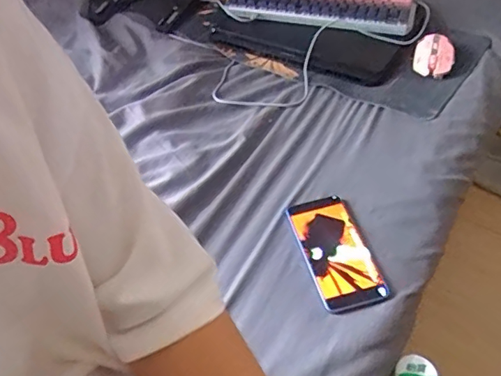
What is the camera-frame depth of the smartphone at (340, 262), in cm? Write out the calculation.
Edges: (316, 199), (362, 308)
Actual span parallel to the image plane ~ 15.2 cm
Apparent span = sqrt((362 - 316)**2 + (308 - 199)**2) = 118 px
Focal length ~ 500 px
Depth = focal length * actual span / apparent span = 500 * 15.2 / 118 = 64.4 cm
